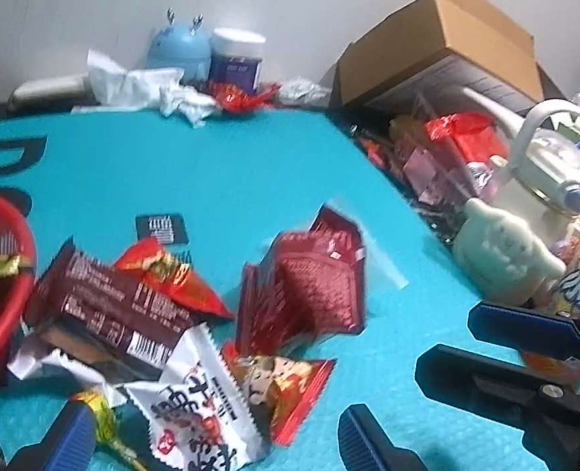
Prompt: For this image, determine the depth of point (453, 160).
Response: 444 mm

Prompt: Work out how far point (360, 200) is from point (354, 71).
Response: 284 mm

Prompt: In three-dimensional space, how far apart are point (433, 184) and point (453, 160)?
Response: 37 mm

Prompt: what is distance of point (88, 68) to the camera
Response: 433 mm

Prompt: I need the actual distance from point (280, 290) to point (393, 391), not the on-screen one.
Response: 103 mm

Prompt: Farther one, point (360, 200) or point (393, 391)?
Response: point (360, 200)

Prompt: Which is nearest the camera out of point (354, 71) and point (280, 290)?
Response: point (280, 290)

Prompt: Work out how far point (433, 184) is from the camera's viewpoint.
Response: 458 mm

